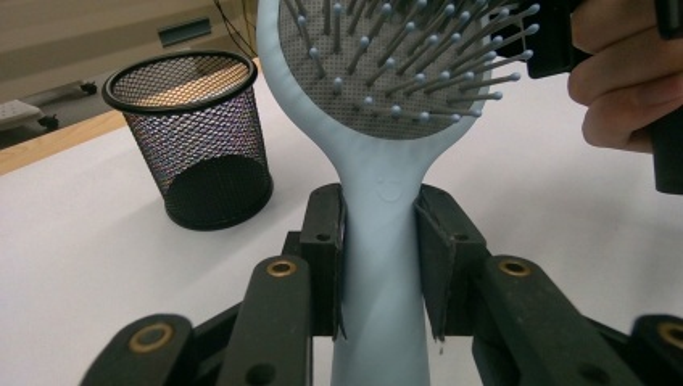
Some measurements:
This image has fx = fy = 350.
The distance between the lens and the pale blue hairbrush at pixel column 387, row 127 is 9.2 cm.
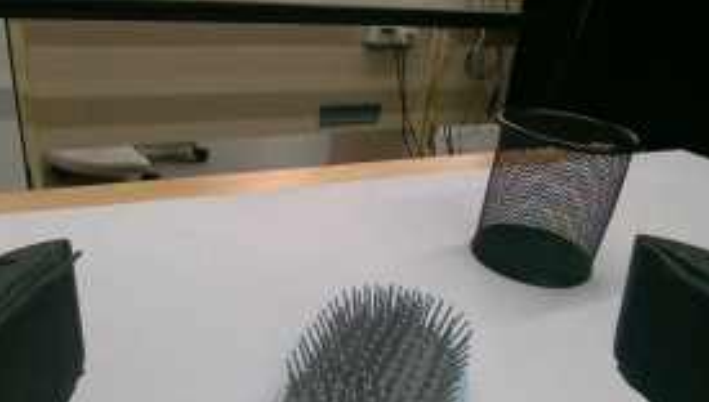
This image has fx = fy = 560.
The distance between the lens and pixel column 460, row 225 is 45.9 cm.
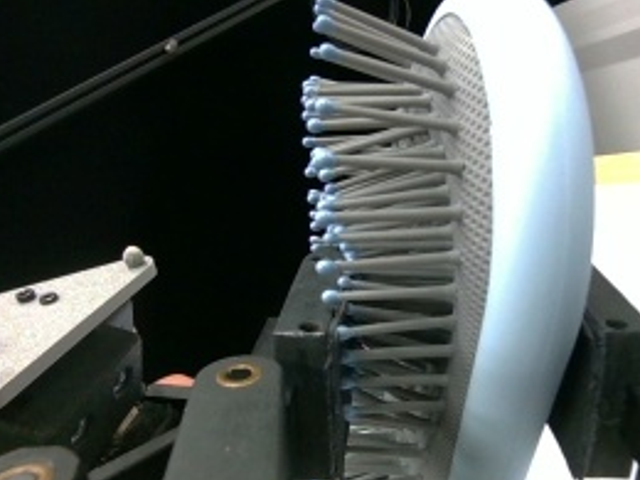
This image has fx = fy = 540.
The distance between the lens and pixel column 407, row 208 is 8.4 cm.
